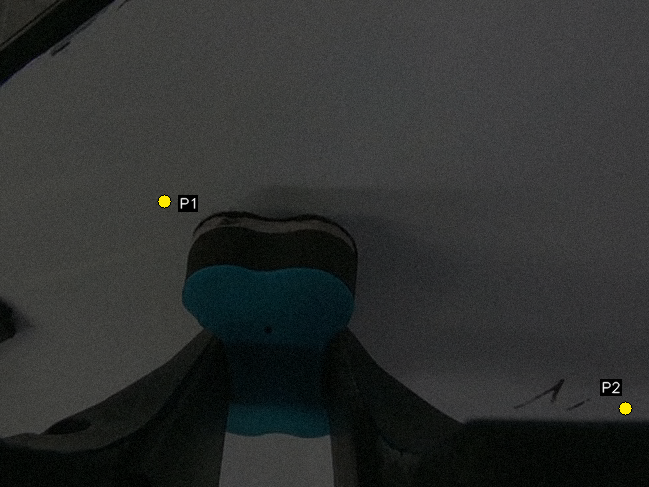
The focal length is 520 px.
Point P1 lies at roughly 0.134m from the camera.
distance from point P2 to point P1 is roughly 0.150m
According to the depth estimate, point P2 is 0.161m from the camera.
